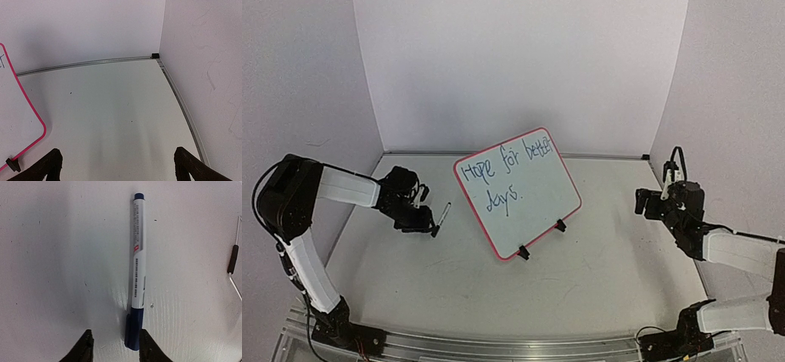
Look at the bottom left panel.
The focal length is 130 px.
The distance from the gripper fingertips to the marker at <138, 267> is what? 2 inches
